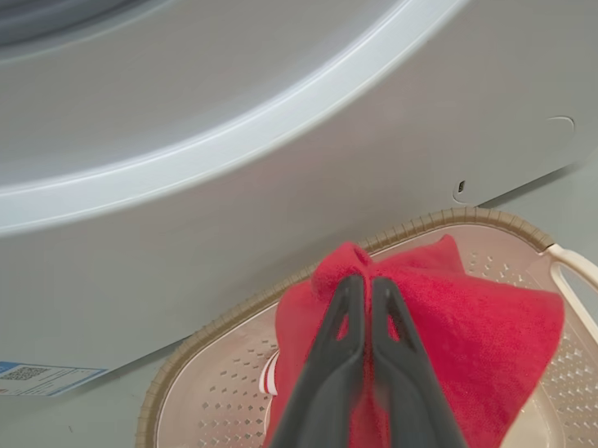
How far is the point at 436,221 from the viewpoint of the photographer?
0.758 feet

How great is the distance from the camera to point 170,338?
1.100 ft

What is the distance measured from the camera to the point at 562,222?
38.2cm

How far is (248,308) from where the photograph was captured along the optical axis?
257 mm

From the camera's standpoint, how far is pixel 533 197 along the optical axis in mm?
395
